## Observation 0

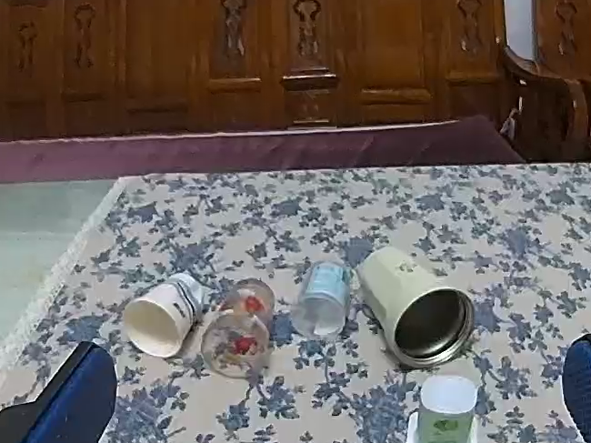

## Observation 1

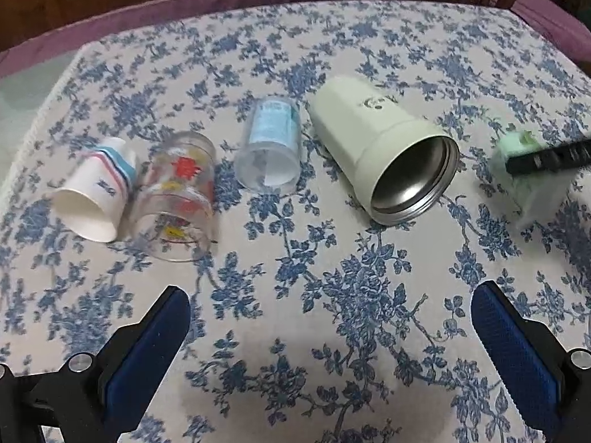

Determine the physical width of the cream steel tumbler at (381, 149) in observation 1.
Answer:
It measures about 0.075 metres.
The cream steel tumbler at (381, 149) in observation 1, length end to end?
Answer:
It's 0.151 metres long.
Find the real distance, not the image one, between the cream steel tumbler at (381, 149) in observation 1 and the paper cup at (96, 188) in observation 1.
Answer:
0.239 metres or so.
